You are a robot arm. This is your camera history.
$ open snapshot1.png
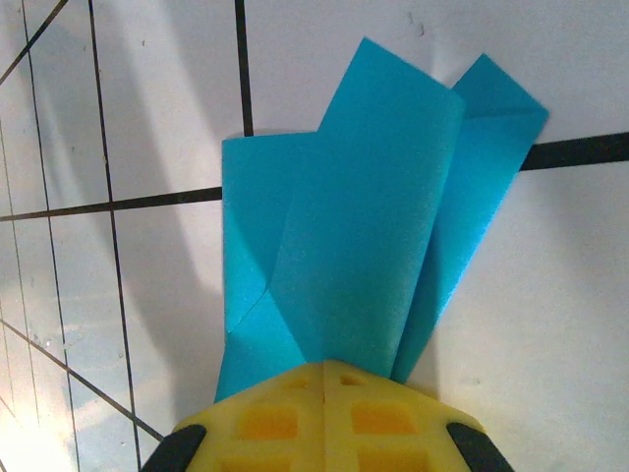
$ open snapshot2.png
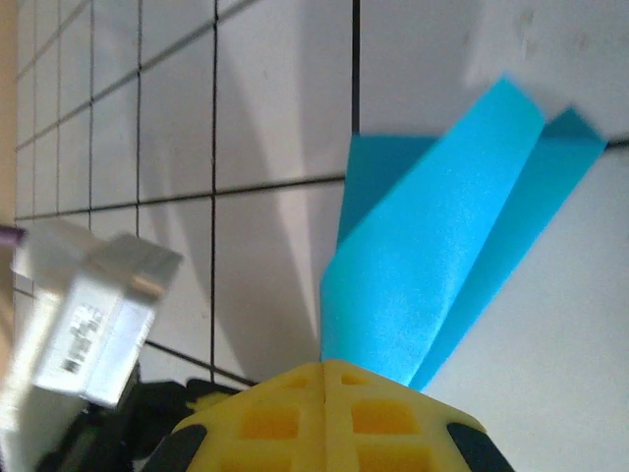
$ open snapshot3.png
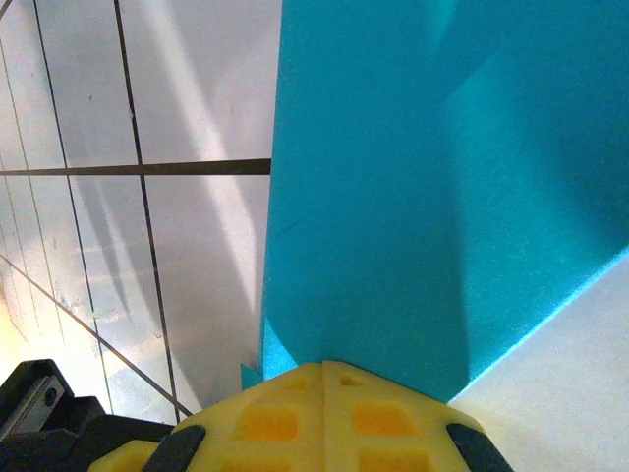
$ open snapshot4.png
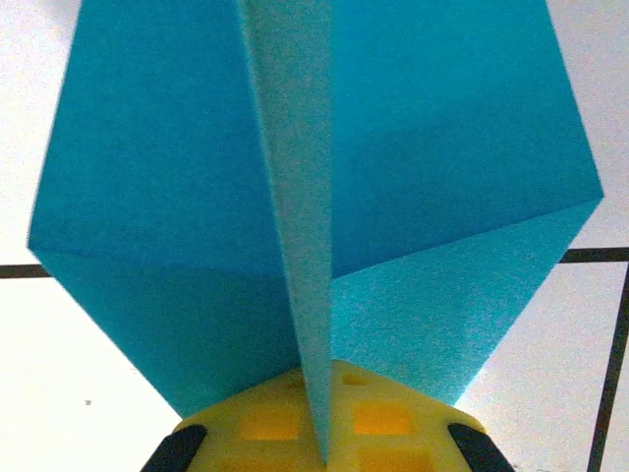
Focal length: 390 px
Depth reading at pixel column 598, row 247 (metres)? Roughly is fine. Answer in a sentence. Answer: From the viewpoint of this photo, pixel column 598, row 247 is 0.10 m away.
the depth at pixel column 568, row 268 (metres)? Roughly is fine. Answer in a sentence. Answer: By my estimate, pixel column 568, row 268 is 0.10 m from the camera.
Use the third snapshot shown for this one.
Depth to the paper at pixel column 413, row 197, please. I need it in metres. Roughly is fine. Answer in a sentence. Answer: The paper at pixel column 413, row 197 has a depth from the camera of 0.06 m.
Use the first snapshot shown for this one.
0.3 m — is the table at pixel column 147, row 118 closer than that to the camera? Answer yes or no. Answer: Yes.
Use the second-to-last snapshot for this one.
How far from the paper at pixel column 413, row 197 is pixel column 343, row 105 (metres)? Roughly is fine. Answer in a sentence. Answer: In the real scene, pixel column 343, row 105 and the paper at pixel column 413, row 197 are separated by 0.02 m, point to point.
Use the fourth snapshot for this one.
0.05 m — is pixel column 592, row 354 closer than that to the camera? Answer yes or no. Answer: No.
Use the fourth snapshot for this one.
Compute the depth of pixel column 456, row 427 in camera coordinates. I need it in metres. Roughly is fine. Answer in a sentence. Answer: The range from the camera to pixel column 456, row 427 is 0.06 m.
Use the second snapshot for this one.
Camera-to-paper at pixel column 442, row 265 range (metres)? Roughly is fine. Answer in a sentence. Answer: Along the camera's viewing axis, the paper at pixel column 442, row 265 is 0.12 m out.
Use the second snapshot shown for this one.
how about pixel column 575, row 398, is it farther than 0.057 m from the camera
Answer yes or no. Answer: Yes.
